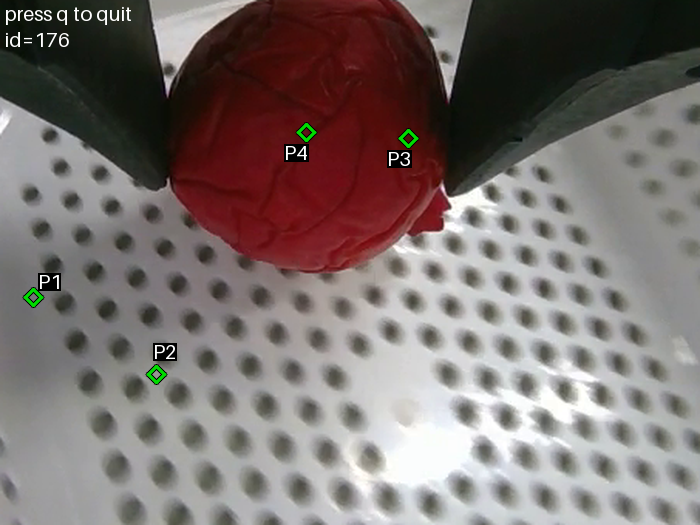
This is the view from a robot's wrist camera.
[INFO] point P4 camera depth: 11.9 cm
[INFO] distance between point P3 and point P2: 9.5 cm
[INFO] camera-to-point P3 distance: 12.5 cm
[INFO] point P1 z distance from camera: 16.3 cm
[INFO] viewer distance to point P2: 16.5 cm
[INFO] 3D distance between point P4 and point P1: 9.8 cm
